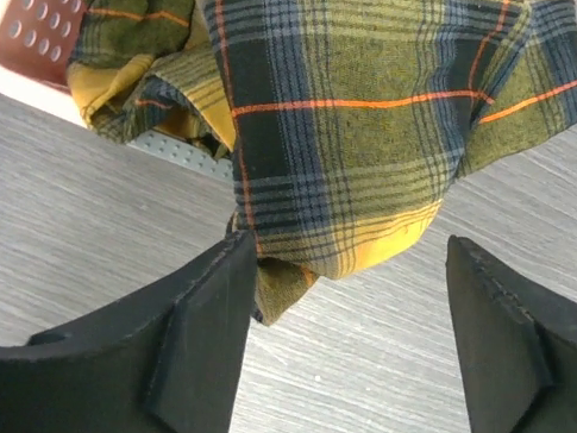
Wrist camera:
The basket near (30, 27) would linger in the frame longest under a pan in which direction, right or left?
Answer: left
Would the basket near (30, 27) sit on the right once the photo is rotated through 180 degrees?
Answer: yes
